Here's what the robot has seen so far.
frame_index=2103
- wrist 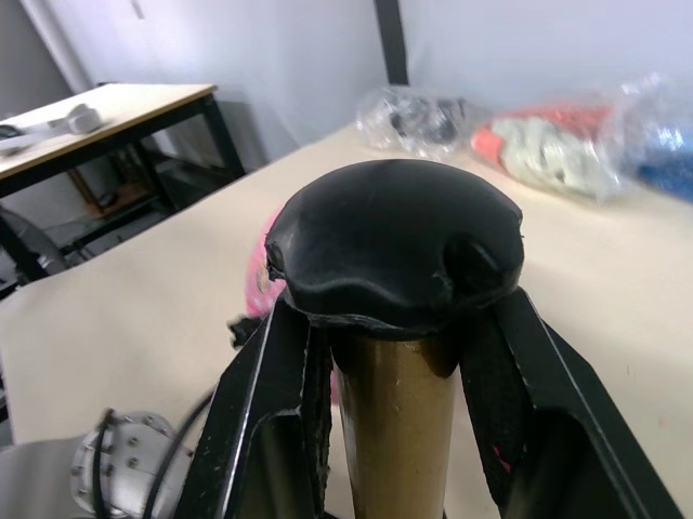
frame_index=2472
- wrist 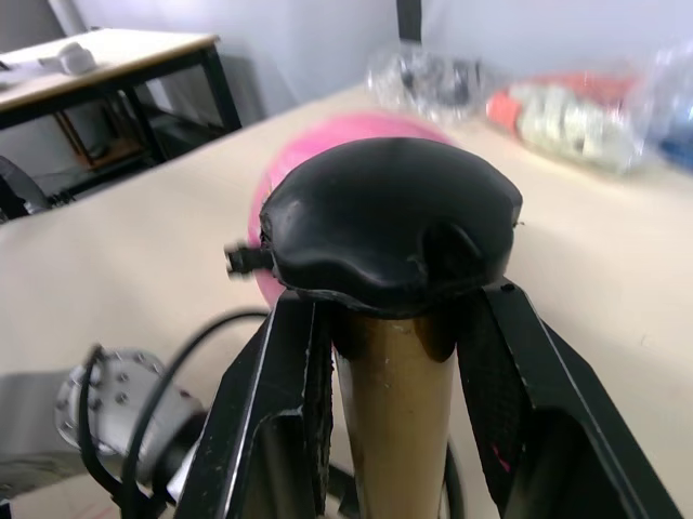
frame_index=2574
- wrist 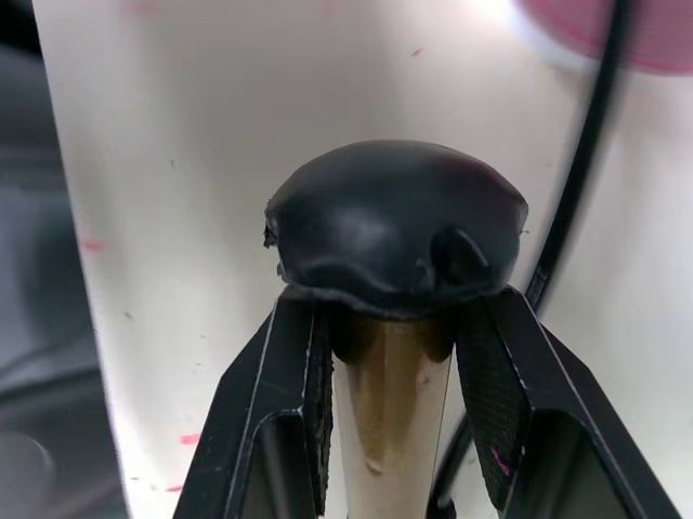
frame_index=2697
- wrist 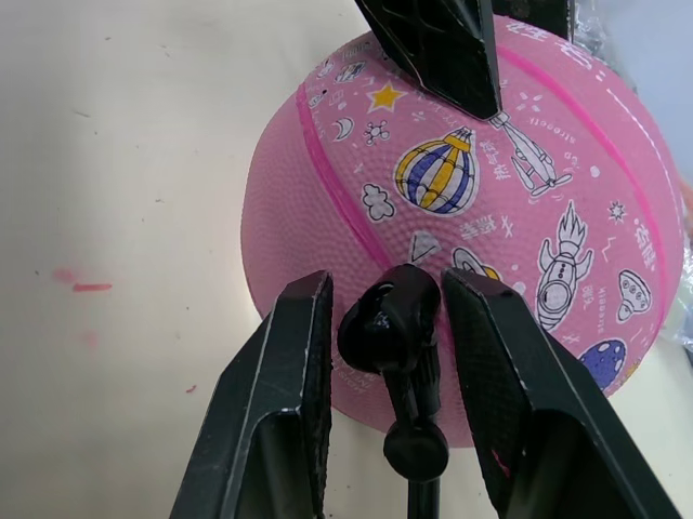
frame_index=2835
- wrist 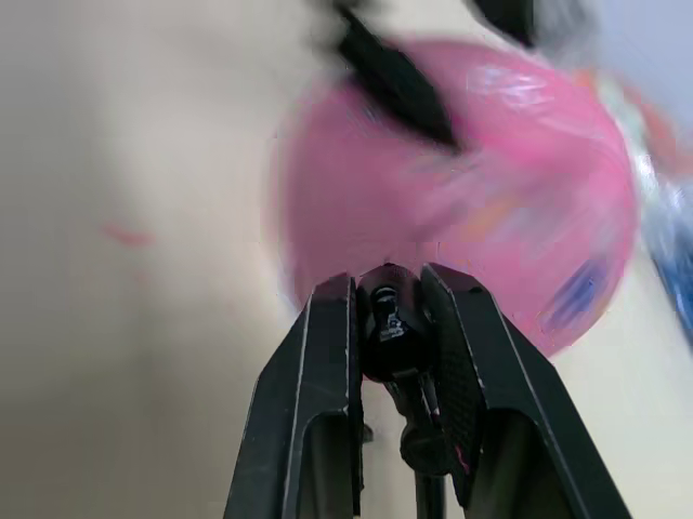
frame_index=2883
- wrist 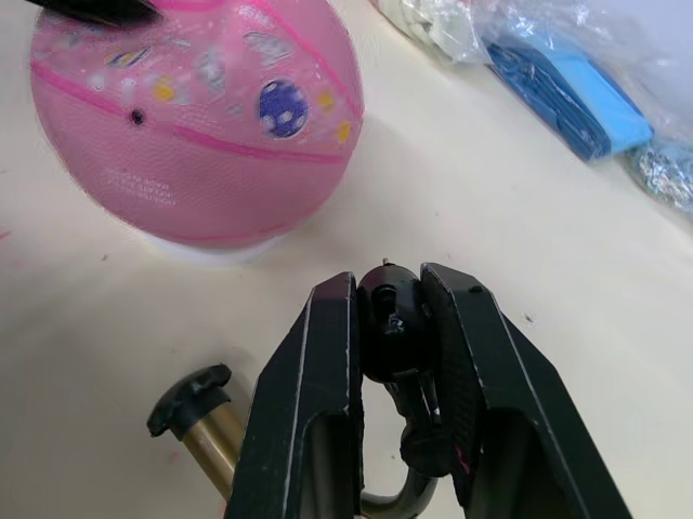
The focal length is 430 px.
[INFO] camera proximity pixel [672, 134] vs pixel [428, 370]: pixel [428, 370]
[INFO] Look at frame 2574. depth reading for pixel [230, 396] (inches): 2.4
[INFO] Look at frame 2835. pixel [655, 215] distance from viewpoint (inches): 17.6
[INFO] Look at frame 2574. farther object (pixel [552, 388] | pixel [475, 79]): pixel [475, 79]
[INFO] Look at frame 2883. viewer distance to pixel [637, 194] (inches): 19.3
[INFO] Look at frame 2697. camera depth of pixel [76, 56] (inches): 9.1
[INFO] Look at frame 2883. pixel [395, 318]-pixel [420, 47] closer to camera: pixel [395, 318]
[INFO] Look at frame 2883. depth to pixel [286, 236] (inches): 12.2
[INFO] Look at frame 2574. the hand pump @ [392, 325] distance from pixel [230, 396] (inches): 1.2
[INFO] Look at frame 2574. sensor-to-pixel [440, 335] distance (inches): 3.2
